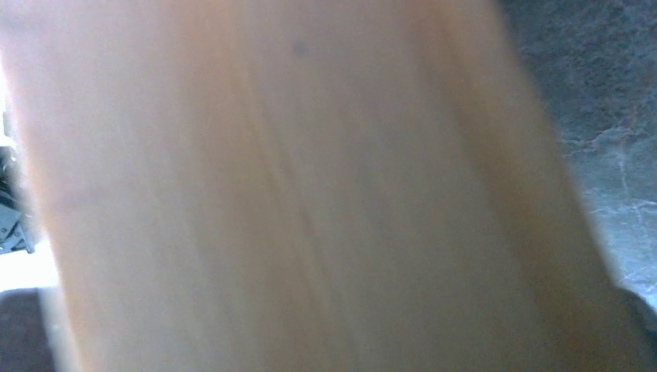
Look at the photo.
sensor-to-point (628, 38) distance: 0.07 meters
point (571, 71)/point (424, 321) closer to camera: point (424, 321)
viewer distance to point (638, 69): 0.07 meters
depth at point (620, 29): 0.07 meters
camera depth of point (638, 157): 0.08 meters
